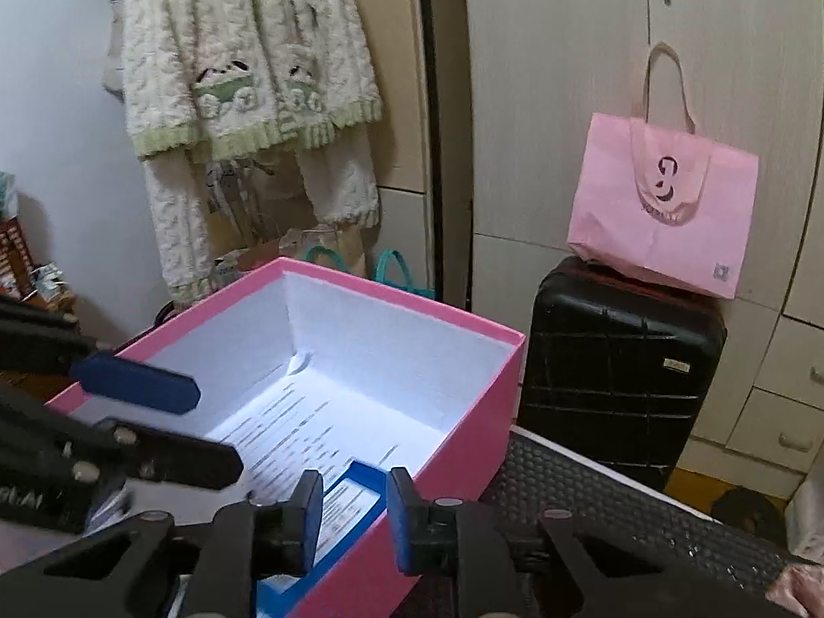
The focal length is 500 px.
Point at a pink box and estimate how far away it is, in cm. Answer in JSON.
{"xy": [316, 367], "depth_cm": 43.5}
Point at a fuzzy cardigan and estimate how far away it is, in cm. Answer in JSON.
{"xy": [245, 53], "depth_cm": 80.5}
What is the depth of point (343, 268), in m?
1.201
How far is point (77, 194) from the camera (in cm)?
126.5
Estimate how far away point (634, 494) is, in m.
0.310
